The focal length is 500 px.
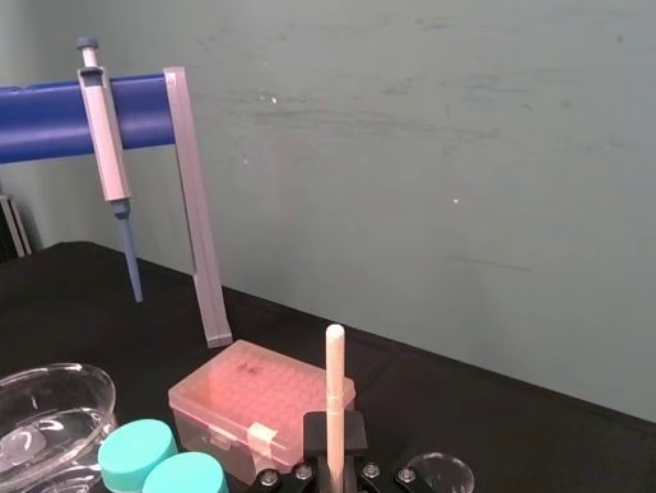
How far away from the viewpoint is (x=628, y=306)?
639 millimetres

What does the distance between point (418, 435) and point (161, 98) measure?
0.38 m

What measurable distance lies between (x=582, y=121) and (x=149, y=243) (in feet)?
3.19

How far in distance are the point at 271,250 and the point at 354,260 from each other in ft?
0.61

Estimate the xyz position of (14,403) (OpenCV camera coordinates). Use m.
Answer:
(-0.184, 0.092, 0.283)

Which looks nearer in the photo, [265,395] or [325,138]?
[265,395]

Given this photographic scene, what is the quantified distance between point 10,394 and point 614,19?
64.7cm

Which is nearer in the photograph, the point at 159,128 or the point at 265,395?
the point at 265,395

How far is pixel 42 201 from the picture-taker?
4.908 ft

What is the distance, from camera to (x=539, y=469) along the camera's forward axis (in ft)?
1.18

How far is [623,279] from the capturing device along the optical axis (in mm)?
632

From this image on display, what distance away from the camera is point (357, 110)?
0.76 metres

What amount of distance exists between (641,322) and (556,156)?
23.4cm

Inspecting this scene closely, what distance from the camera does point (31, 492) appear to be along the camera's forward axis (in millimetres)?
224

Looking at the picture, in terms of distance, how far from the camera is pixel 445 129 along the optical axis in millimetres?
692

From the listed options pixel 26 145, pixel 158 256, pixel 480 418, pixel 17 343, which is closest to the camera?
pixel 480 418

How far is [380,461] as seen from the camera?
37.1 cm

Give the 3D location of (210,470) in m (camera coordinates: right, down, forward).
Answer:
(-0.050, 0.095, 0.210)

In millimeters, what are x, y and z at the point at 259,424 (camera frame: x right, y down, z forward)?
(-46, 118, 330)

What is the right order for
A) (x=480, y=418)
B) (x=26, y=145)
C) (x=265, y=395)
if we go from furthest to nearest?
(x=26, y=145) → (x=480, y=418) → (x=265, y=395)

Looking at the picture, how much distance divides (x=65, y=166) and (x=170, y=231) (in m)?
0.44

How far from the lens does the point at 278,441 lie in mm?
318

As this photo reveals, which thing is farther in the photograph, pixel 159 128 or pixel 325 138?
pixel 325 138
